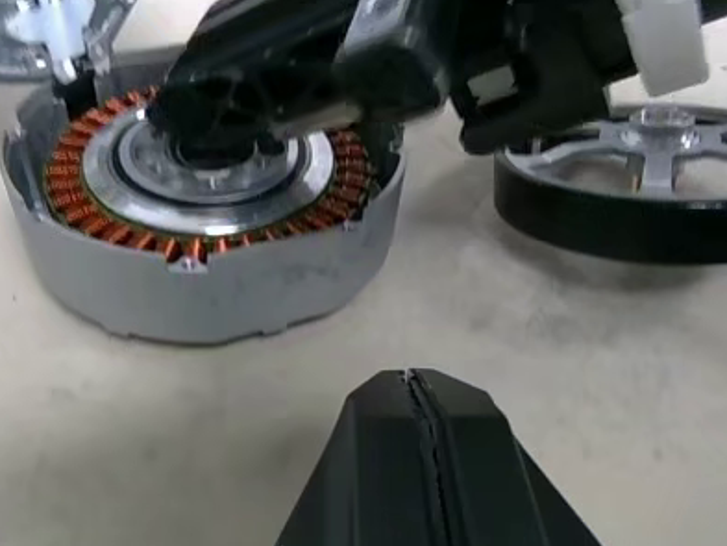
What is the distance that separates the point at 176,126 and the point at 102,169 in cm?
2.2

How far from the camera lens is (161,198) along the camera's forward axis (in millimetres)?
161

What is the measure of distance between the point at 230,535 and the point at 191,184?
0.078 meters

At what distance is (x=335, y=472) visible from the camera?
7.3 cm

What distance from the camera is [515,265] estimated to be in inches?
7.53

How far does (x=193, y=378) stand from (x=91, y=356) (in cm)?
2.4

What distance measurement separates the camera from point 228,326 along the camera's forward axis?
0.514 feet

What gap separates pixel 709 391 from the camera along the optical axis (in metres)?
0.164

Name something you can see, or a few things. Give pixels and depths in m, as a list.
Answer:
- spoked rotor (665, 180): 0.179 m

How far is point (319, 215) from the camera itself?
0.541 ft

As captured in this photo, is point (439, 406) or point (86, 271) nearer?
point (439, 406)

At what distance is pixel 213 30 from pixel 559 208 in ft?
0.287

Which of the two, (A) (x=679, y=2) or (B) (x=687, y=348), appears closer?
(A) (x=679, y=2)

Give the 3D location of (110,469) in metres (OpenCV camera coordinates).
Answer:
(-0.049, 0.038, 0.136)

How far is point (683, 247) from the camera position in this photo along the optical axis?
16.4 centimetres

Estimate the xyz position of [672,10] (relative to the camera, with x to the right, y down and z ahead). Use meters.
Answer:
(0.045, -0.038, 0.110)

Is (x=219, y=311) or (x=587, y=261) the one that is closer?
(x=219, y=311)

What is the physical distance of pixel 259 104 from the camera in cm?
15.2
